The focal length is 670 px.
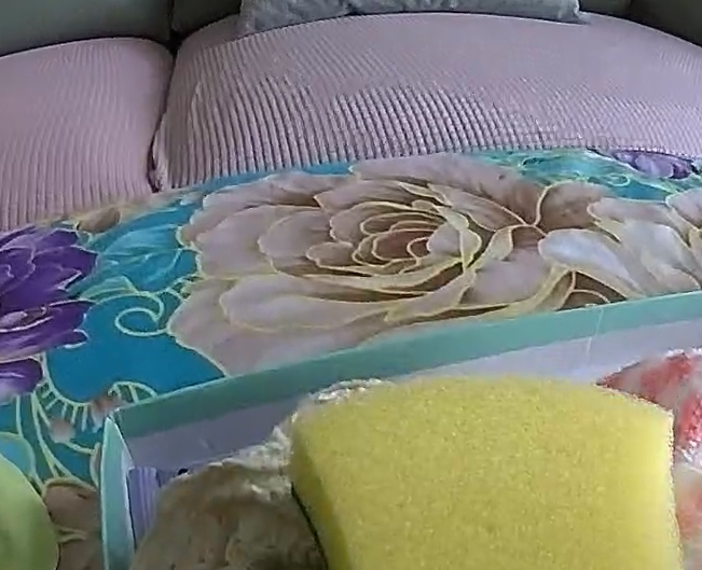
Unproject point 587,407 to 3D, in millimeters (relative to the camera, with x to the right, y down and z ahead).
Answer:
(43, 22, 115)

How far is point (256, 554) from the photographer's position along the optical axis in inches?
5.25

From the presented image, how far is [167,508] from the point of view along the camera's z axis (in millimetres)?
151

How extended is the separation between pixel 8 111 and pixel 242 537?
21.79 inches

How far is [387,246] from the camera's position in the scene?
1.040 ft

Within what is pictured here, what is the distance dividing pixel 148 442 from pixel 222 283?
0.362 ft

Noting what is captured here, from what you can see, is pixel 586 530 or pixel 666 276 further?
pixel 666 276

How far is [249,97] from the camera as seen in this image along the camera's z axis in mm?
525

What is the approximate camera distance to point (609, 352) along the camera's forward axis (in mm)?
228

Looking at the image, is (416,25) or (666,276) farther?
(416,25)

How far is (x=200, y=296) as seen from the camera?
28.7 centimetres

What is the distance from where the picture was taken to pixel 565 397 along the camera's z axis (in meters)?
0.117

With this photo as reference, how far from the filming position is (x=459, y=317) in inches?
10.62

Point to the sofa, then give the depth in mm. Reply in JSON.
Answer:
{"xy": [413, 56], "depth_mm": 589}

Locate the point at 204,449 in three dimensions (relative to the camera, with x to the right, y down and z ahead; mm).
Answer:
(-46, 48, 196)

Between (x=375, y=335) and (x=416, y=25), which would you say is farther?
(x=416, y=25)

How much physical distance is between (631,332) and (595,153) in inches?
9.68

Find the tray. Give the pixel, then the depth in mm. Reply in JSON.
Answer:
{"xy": [478, 336], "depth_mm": 215}

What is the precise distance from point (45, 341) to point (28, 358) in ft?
0.037
